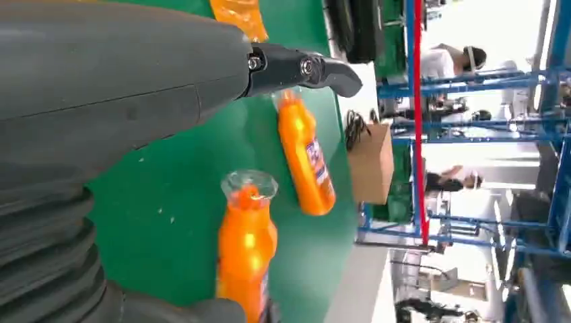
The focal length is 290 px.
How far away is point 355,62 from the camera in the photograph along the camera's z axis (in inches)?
37.41

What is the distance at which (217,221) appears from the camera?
1.303ft

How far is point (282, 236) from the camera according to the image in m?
0.55

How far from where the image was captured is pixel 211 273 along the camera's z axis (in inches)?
14.90

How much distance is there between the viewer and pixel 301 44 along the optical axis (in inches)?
26.49

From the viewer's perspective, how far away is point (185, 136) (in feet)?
1.17

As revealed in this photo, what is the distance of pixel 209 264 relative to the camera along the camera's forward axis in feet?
1.24

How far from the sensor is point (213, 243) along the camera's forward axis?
1.265ft
